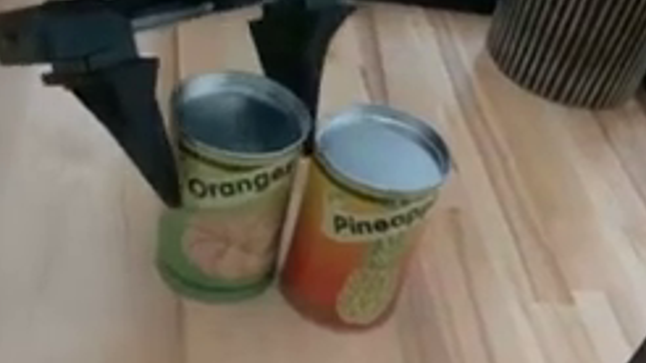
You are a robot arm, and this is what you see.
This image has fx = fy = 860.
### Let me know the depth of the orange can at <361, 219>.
Approximately 40.9 centimeters.

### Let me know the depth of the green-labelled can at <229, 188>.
Approximately 40.9 centimeters.

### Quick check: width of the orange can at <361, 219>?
6.0 centimeters

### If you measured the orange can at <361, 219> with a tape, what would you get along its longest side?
Roughly 11.5 centimeters.

